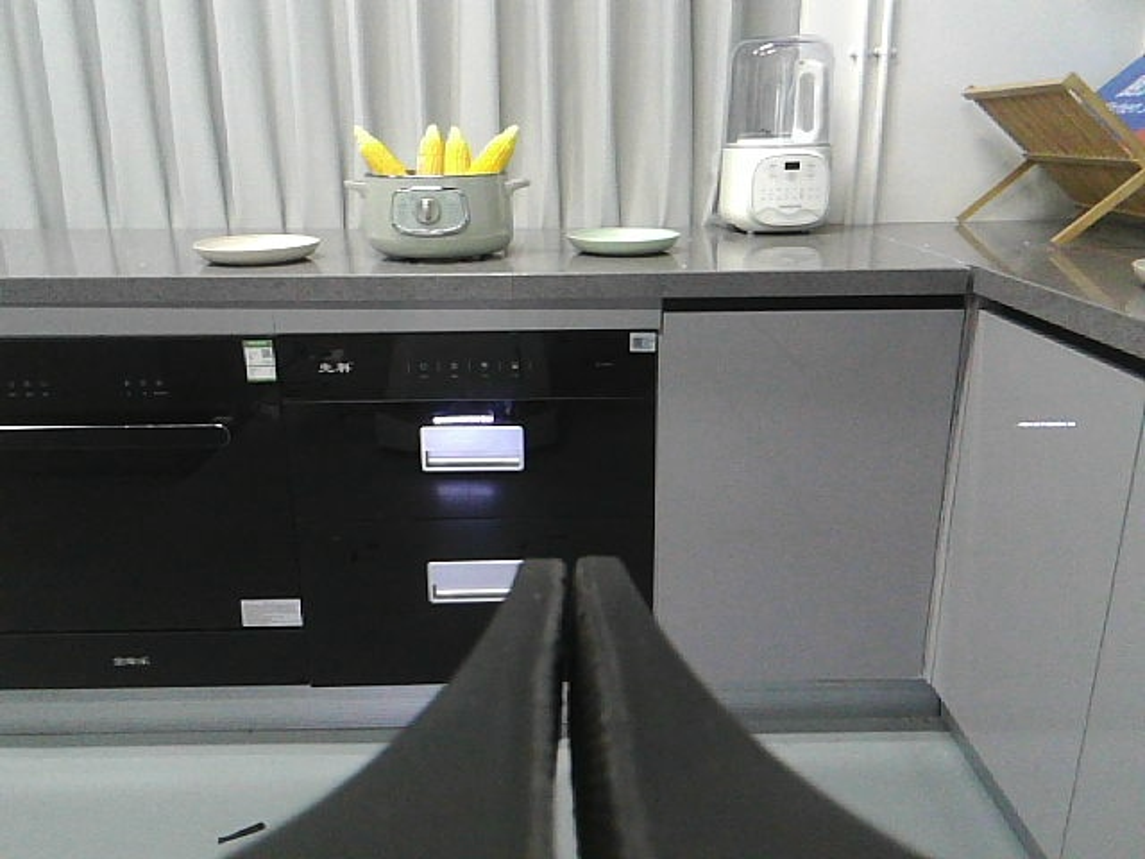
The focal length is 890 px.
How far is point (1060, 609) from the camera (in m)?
1.094
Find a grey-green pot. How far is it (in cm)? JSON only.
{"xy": [428, 215], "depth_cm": 135.3}
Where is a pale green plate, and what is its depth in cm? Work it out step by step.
Location: (623, 240)
Opposite edges: (569, 242), (677, 242)
Apparent size = 677 - 569 = 108 px
Physical size ≈ 17.8 cm
Distance from the camera = focal length * physical size / apparent size = 890 * 17.8 / 108 = 146.7 cm
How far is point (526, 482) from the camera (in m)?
1.409
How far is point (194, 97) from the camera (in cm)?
181.5
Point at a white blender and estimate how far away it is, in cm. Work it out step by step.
Location: (777, 138)
Opposite edges: (728, 133), (828, 134)
Apparent size = sqrt((828 - 728)^2 + (134 - 133)^2) = 100 px
Physical size ≈ 20.6 cm
Distance from the camera = focal length * physical size / apparent size = 890 * 20.6 / 100 = 183.3 cm
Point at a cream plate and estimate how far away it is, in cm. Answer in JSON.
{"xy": [256, 249], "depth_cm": 136.8}
